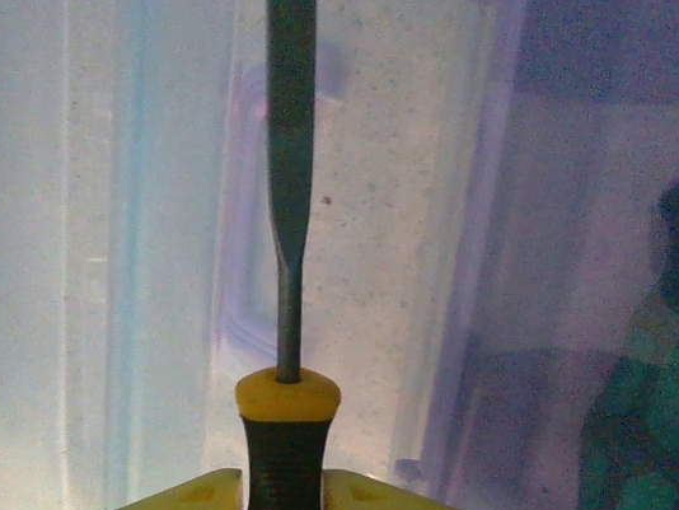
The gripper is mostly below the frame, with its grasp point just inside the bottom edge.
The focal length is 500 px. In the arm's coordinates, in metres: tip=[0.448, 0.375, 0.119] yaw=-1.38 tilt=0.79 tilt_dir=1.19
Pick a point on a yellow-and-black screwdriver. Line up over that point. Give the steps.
Yellow-and-black screwdriver: pixel (286, 394)
Spot straight below the gripper: (475, 393)
Error right in the picture ~ 0.009 m, ignoring height (the point only appears left of the landing spot because of the viewpoint)
Error up in the picture ~ 0.022 m
Picture right, in the arm's axes = (cos(yaw), sin(yaw)) = (cos(-1.38), sin(-1.38)) = (0.190, -0.982)
Picture up, in the arm's axes = (-sin(yaw), cos(yaw)) = (0.982, 0.190)
Move = error right * picture right + error up * picture up = 0.009 * (0.190, -0.982) + 0.022 * (0.982, 0.190) = (0.023, -0.005) m
New position = tip + move = (0.448, 0.375) + (0.023, -0.005) = (0.471, 0.370) m
Distance to move = sqrt(0.023**2 + (-0.005)**2) = 0.024 m
Already lined up (within 0.02 m)? 0.024 >= 0.02, so no
